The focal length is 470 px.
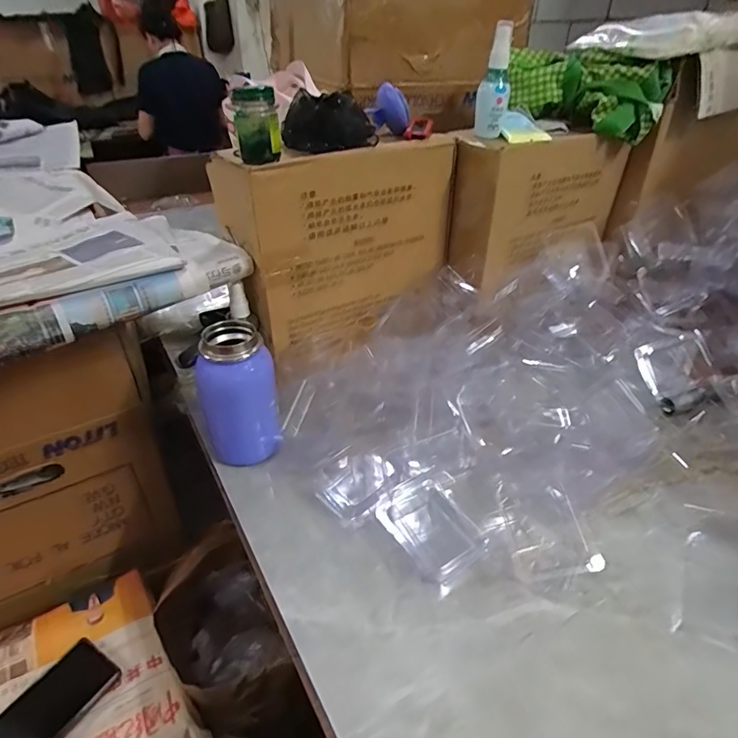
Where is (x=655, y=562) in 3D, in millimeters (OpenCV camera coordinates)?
(255, 173, 423)

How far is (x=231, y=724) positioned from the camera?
1.960ft

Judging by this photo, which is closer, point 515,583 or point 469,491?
point 515,583

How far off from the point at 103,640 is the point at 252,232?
1.816ft

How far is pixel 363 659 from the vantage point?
352mm

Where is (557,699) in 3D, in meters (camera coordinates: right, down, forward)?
(0.132, 0.232, 0.332)

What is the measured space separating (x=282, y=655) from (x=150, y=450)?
34.0cm

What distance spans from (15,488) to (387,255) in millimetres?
551

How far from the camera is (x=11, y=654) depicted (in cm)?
59.8

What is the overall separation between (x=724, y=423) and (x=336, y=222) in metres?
0.52

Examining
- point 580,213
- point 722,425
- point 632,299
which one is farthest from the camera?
point 580,213

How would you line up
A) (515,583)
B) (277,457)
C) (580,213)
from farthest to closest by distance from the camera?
(580,213) > (277,457) > (515,583)

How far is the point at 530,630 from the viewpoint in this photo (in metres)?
0.37

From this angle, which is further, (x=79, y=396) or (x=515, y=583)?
(x=79, y=396)

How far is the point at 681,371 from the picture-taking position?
0.64 m

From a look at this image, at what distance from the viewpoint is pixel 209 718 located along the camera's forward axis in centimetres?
58.3

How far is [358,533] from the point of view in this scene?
43.7 centimetres

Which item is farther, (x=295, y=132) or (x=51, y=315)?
(x=295, y=132)

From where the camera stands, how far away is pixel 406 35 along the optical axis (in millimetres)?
725

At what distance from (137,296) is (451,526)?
38.1 centimetres

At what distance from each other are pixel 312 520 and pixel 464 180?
0.47 m

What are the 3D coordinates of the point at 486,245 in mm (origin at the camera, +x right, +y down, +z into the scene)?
(157, -165, 633)

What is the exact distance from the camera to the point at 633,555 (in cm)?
42.8
